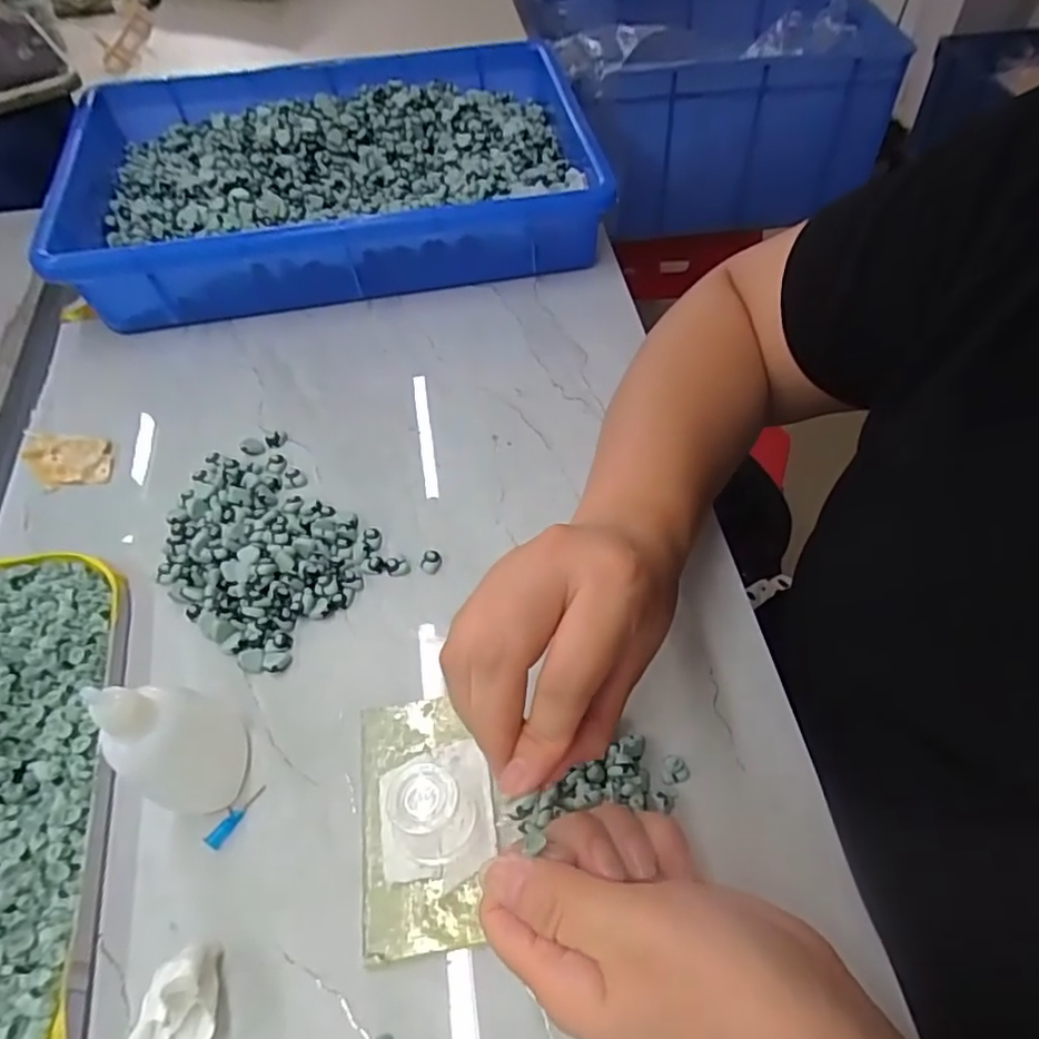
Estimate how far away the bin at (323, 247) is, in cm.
50.9
